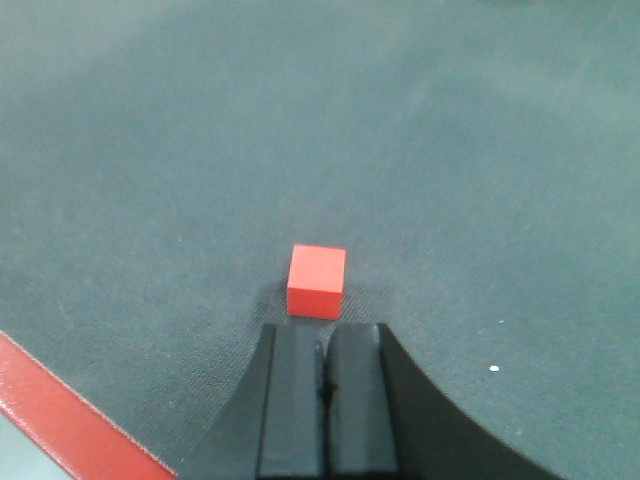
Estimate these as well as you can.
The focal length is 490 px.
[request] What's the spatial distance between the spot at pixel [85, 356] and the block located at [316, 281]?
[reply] 5.8 inches
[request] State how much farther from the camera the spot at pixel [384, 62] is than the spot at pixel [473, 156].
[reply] 3.8 inches
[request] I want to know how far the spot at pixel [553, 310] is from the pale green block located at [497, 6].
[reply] can't see any pale green block
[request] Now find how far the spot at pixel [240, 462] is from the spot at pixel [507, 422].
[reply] 10.0 inches
